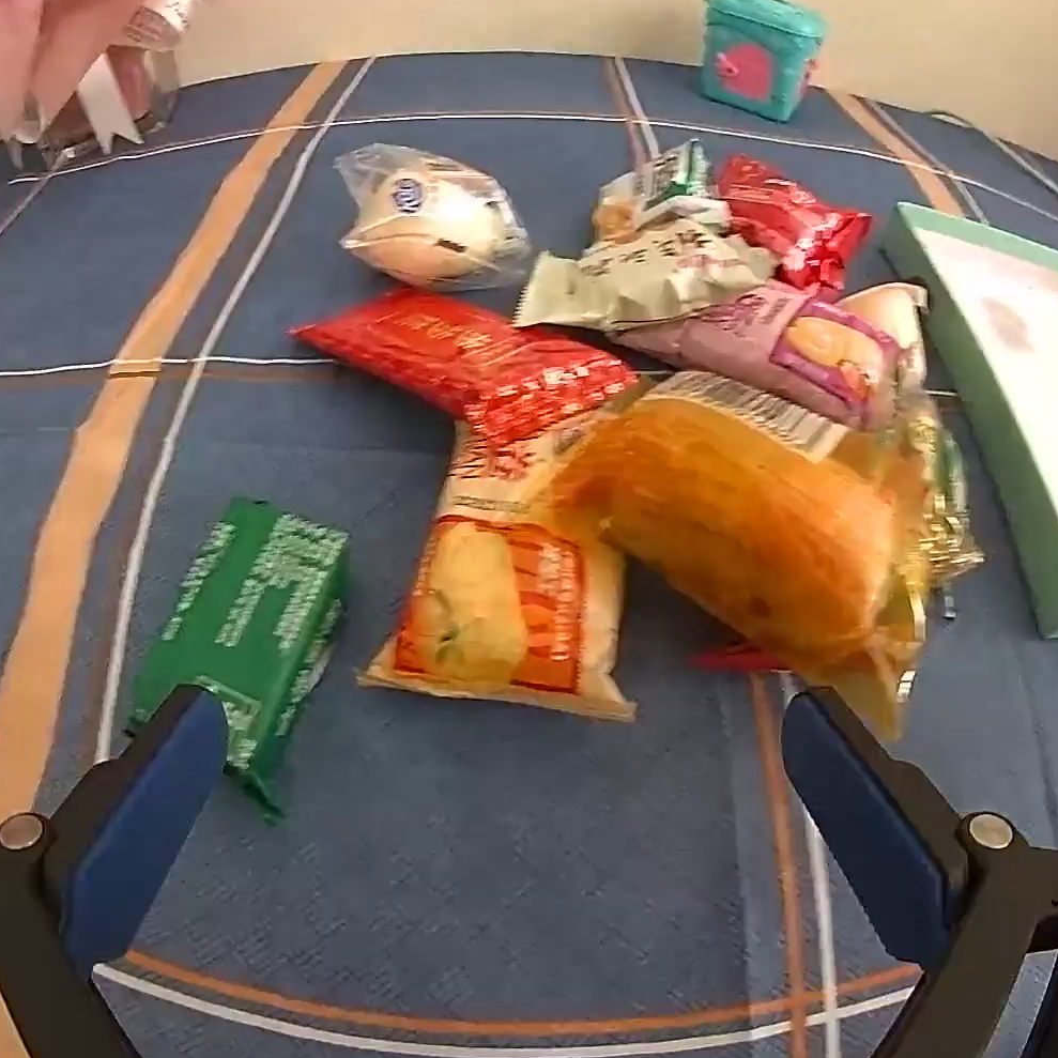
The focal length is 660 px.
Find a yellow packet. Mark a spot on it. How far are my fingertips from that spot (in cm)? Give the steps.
Where the fingertips would meet: at (498, 674), depth ≈ 13.1 cm
Yellow packet: at (512, 610), depth ≈ 15.5 cm
Ahead = object depth - fingertip depth = 15.5 - 13.1 = 2.4 cm
Right of the fingertips ≈ 0.3 cm
Down from the fingertips ≈ -0.9 cm
Total distance = sqrt(ahead^2 + right^2 + down^2) = sqrt(2.4^2 + 0.3^2 + (-0.9)^2) = 2.6 cm
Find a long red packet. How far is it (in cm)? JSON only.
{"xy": [489, 373], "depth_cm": 18.8}
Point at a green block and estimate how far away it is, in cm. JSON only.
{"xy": [250, 629], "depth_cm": 15.6}
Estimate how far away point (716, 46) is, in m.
0.359
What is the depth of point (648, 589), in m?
0.186
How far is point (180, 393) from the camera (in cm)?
23.0
